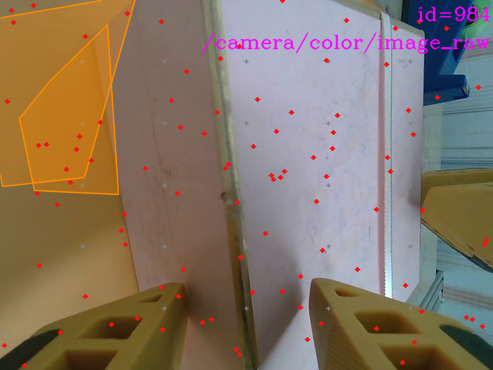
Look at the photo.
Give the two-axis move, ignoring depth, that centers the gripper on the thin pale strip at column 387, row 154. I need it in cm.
6.5 cm right, 2.4 cm up

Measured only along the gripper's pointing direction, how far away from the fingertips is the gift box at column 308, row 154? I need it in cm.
1.7 cm

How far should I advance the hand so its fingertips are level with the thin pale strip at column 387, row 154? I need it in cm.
6.0 cm

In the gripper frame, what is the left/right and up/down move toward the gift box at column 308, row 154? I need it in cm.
1.9 cm right, 3.9 cm up

